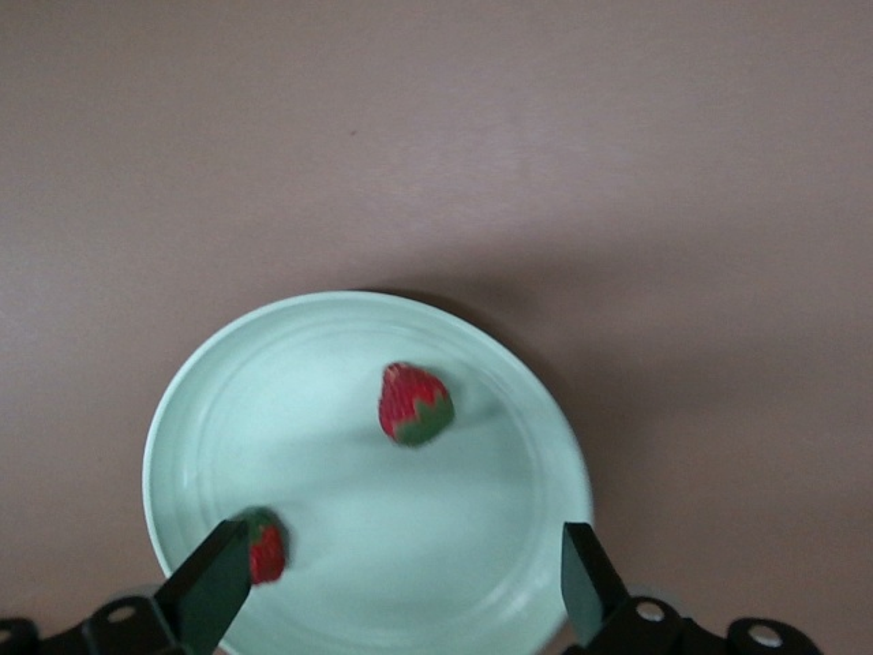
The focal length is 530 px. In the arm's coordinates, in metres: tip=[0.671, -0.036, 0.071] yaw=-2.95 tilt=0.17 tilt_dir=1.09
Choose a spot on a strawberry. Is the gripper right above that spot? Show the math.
Strawberry: at (416, 410)
Going straight down, the gripper lands at: (435, 435)
Offset right in the image ≈ -0.004 m
Offset up in the image ≈ 0.020 m
Image right, in the arm's axes = (cos(yaw), sin(yaw)) = (cos(-2.95), sin(-2.95)) = (-0.982, -0.190)
Image up, in the arm's axes = (-sin(yaw), cos(yaw)) = (0.190, -0.982)
Move = offset right × image right + offset up × image up = -0.004 × (-0.982, -0.190) + 0.020 × (0.190, -0.982) = (0.008, -0.019) m
Goal = tip + move = (0.671, -0.036) + (0.008, -0.019) = (0.679, -0.055) m
Length of the move = √(0.008² + (-0.019)²) = 0.021 m
Lined up (within 0.02 m)? 0.021 ≥ 0.02, so no
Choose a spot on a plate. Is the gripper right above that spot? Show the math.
Plate: at (426, 549)
Going straight down, the gripper lands at: (435, 435)
Offset right in the image ≈ -0.006 m
Offset up in the image ≈ -0.057 m
Image right, in the arm's axes = (cos(yaw), sin(yaw)) = (cos(-2.95), sin(-2.95)) = (-0.982, -0.190)
Image up, in the arm's axes = (-sin(yaw), cos(yaw)) = (0.190, -0.982)
Move = offset right × image right + offset up × image up = -0.006 × (-0.982, -0.190) + (-0.057) × (0.190, -0.982) = (-0.005, 0.057) m
Goal = tip + move = (0.671, -0.036) + (-0.005, 0.057) = (0.666, 0.021) m
Length of the move = √((-0.005)² + 0.057²) = 0.057 m
Lined up (within 0.02 m)? 0.057 ≥ 0.02, so no
